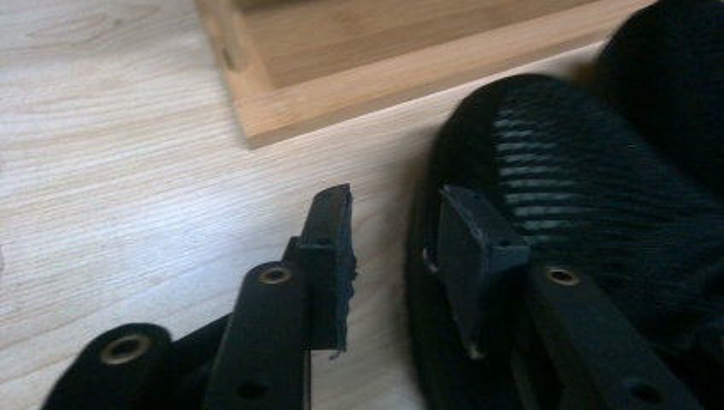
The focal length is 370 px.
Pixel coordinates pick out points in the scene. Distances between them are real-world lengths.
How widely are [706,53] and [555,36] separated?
0.077m

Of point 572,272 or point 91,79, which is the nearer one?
point 572,272

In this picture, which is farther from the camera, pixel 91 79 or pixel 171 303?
pixel 91 79

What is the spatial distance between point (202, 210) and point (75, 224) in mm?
47

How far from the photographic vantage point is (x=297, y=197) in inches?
6.09

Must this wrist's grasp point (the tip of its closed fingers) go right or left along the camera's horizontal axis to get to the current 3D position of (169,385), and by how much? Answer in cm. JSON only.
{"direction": "left", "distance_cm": 4.0}

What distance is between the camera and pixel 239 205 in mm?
151

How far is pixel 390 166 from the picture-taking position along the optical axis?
0.539 ft

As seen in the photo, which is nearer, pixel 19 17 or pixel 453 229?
pixel 453 229

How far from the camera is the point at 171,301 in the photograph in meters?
0.133

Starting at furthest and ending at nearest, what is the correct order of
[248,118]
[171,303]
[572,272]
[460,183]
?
[248,118] > [171,303] > [460,183] > [572,272]

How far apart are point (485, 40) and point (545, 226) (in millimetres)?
138

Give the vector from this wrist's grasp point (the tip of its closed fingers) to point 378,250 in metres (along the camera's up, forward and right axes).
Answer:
(-0.010, 0.033, -0.003)

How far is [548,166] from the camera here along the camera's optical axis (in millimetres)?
121

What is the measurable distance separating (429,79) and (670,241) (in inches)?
4.65

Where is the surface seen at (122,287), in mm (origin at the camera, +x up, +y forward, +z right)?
(-30, 134, -87)

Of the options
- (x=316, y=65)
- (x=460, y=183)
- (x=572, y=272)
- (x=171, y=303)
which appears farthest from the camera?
(x=316, y=65)

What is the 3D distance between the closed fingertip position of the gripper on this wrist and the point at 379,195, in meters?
0.046

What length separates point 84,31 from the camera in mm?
185

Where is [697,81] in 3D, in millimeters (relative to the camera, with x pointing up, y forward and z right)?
(45, 134, 122)

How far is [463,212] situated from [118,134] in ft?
0.503

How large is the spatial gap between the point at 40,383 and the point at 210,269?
61mm

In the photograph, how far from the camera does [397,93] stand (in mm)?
175

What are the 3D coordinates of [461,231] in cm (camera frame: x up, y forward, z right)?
(-0.6, 8.5, 2.3)

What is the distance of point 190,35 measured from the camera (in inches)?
7.47

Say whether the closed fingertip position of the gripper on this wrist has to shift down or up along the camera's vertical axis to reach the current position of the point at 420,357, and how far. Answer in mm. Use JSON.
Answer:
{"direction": "down", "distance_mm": 43}

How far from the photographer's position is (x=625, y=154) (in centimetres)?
12.5
